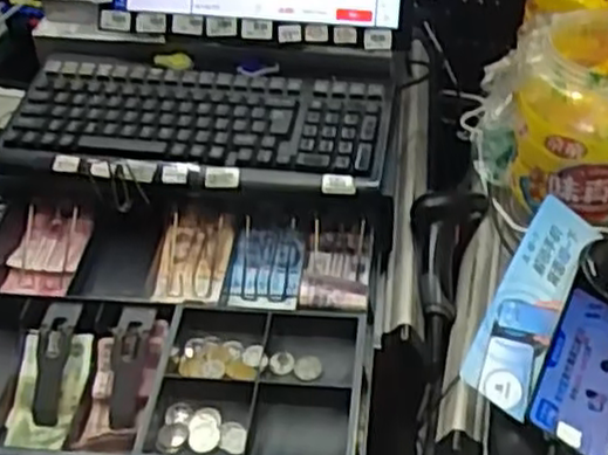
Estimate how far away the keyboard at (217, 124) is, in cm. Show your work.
Endpoints: (19, 103), (380, 129)
Real size ≈ 38.0 cm
Apparent size = √((380 − 19)² + (129 − 103)²) = 362 px
Focal length ≈ 810 px
Depth = focal length × real size / apparent size = 810 × 38.0 / 362 = 85.0 cm
